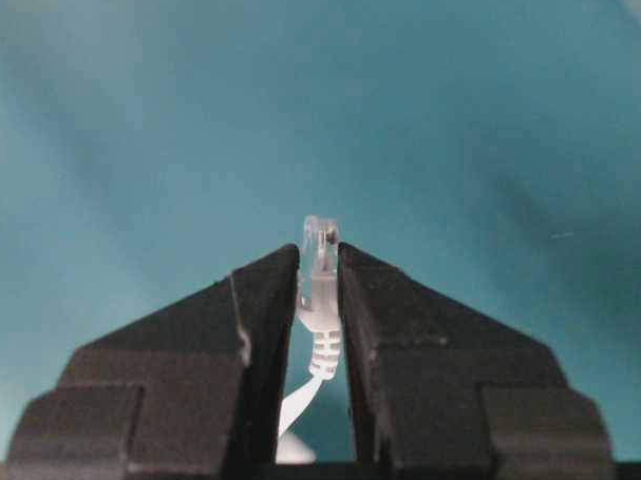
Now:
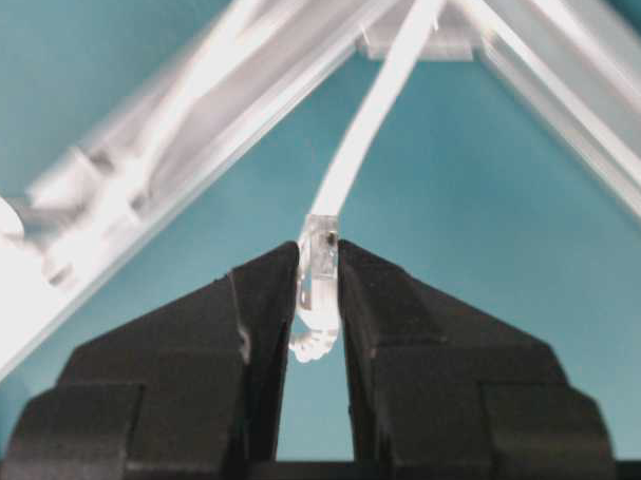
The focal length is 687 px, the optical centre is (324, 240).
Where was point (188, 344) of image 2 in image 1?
on the gripper
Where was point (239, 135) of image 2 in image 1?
out of view
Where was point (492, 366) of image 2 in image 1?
on the gripper
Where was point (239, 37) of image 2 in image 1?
out of view
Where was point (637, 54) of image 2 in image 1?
out of view
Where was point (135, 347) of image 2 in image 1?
on the gripper
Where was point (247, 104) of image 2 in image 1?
out of view
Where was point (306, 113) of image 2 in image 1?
out of view
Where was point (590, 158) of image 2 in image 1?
out of view
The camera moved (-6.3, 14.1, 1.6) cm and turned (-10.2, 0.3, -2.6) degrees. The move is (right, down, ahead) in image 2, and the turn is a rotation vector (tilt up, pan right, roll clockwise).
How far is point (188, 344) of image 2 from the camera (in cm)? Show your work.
Match in image 1: it moves with the camera, so can't triangulate
Depth by eye ≈ 8.4 cm
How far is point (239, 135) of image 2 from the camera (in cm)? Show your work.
Match in image 1: out of view, so can't triangulate
Depth by eye ≈ 21.6 cm
